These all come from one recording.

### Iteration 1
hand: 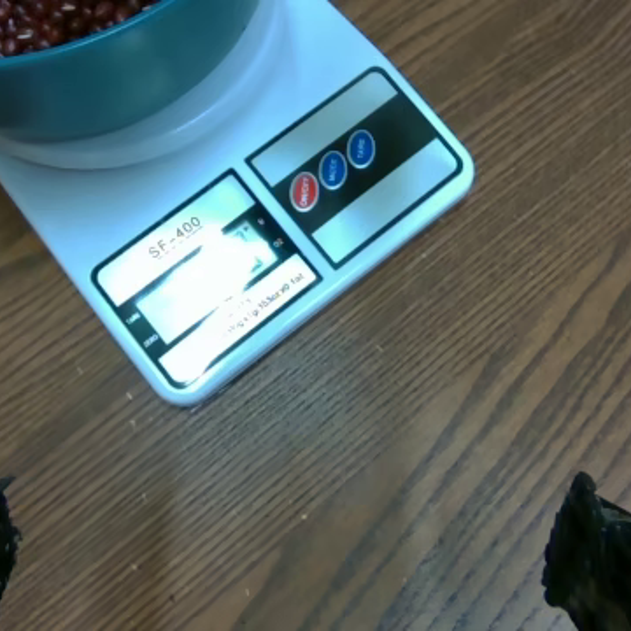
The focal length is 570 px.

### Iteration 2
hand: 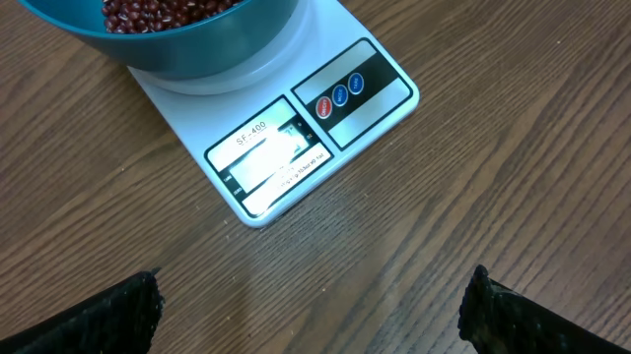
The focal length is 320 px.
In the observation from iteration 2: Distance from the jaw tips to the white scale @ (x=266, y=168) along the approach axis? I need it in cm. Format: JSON {"value_cm": 12.0}
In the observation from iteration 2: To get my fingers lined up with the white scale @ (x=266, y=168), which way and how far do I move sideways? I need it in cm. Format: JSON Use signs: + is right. {"right_cm": -3.2}
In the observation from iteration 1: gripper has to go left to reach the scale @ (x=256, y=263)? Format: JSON {"value": true}
